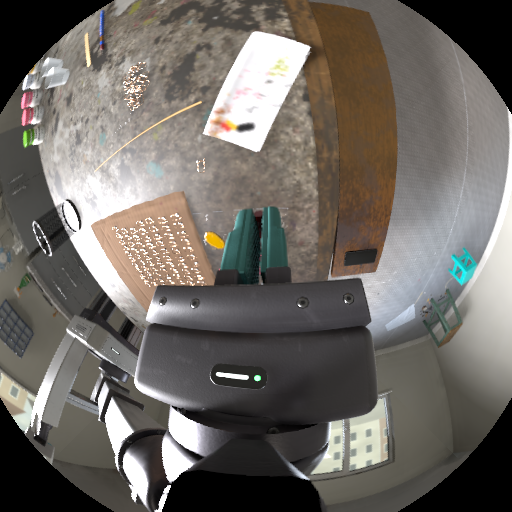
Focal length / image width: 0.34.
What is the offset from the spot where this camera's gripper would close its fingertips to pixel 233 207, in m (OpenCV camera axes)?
(-0.032, -0.038, 0.077)

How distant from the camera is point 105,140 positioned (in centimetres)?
14.9

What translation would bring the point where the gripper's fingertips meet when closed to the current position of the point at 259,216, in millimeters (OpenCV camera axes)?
(-2, -5, -15)

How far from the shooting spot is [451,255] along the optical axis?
1015 millimetres

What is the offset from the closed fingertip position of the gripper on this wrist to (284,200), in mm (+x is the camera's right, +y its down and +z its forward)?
(28, -43, 65)

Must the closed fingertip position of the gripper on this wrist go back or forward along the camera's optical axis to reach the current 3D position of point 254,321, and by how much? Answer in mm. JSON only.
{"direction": "back", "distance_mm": 70}

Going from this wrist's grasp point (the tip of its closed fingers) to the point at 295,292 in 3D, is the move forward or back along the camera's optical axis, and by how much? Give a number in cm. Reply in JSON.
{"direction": "back", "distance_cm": 6.5}

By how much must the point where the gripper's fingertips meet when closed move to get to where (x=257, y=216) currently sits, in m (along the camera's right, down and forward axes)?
(-0.003, -0.005, -0.015)

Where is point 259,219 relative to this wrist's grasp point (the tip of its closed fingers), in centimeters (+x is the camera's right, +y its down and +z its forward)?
(-0.2, -0.4, -1.3)

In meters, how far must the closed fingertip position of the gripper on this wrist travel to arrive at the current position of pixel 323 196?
0.10

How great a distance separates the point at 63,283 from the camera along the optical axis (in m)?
0.75

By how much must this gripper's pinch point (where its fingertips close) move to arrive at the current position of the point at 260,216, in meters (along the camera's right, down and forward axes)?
(-0.001, -0.005, -0.015)

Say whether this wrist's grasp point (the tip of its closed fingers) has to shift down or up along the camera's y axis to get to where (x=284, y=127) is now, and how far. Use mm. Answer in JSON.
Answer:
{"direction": "up", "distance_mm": 110}

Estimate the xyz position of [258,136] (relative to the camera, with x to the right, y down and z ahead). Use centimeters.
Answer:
(0.3, -12.3, 15.2)

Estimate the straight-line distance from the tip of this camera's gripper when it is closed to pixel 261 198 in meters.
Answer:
0.08

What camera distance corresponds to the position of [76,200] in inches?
8.23

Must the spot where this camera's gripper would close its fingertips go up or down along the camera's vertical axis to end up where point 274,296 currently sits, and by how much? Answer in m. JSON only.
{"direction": "down", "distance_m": 0.036}
